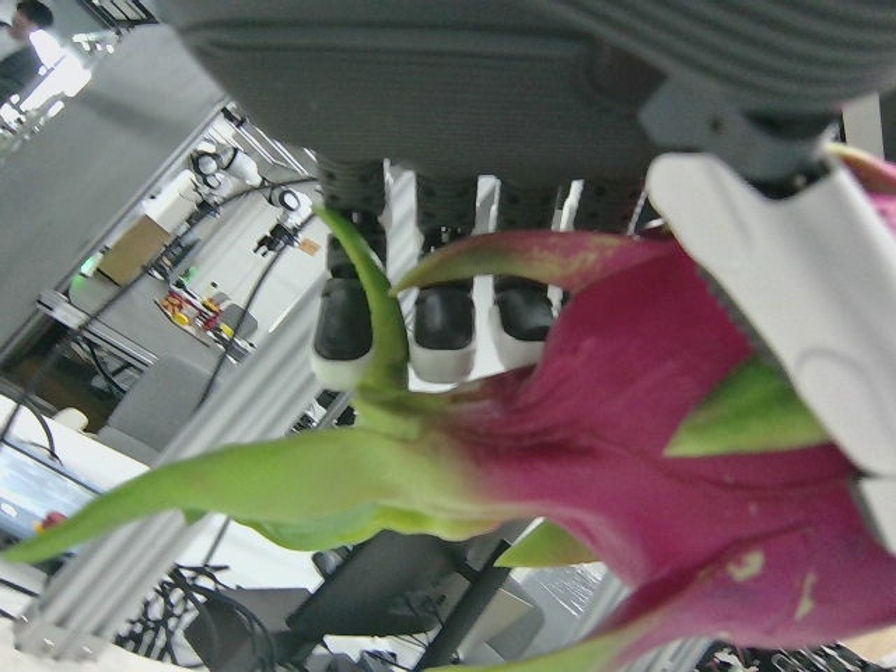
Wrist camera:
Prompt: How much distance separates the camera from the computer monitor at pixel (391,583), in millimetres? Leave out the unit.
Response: 908

